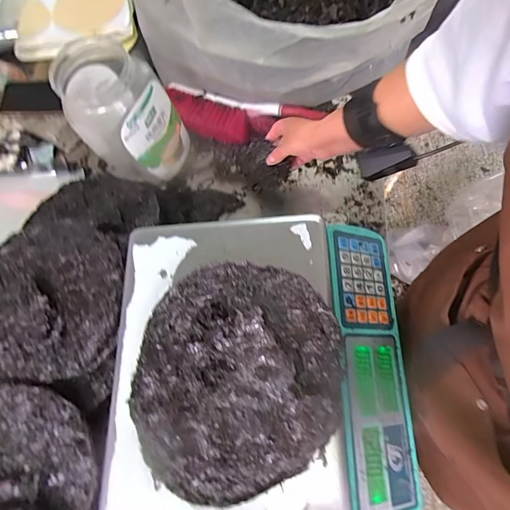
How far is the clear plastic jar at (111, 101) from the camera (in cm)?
60.0
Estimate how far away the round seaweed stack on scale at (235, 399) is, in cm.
35.0
